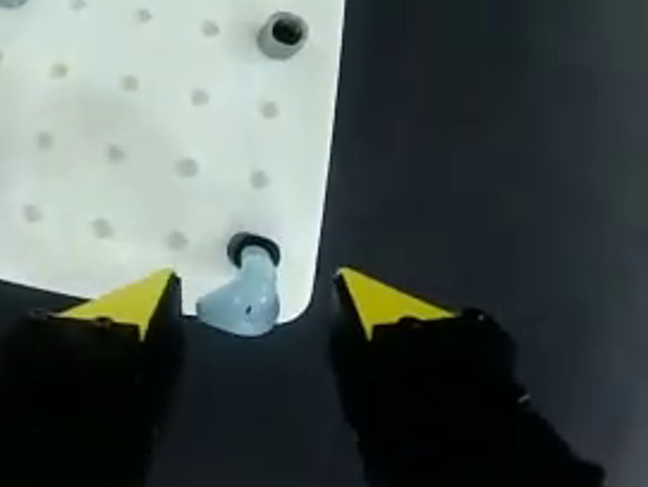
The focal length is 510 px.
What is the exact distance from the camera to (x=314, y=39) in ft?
0.472

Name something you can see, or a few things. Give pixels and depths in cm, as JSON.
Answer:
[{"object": "glossy blue earbud", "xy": [240, 306], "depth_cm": 10.6}]

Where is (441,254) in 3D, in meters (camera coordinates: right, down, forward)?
(0.039, 0.005, 0.168)

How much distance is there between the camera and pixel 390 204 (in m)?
0.160

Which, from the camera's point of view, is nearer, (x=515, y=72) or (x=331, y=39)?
(x=331, y=39)

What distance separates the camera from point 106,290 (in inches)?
5.08

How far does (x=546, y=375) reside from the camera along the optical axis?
7.56 inches

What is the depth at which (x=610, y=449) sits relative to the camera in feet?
0.711

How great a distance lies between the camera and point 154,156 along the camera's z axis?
13.0 cm

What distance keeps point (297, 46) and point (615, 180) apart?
15.9 cm

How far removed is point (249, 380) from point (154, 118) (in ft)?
0.269

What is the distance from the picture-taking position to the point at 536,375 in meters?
0.190

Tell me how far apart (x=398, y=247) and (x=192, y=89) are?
3.16 inches

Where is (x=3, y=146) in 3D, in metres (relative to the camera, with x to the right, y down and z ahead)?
(-0.086, -0.021, 0.115)

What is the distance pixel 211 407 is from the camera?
0.477 feet

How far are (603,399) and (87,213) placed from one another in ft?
0.754

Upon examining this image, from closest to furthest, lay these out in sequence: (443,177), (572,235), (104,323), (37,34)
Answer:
(104,323) < (37,34) < (443,177) < (572,235)

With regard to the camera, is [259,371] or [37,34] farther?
[259,371]
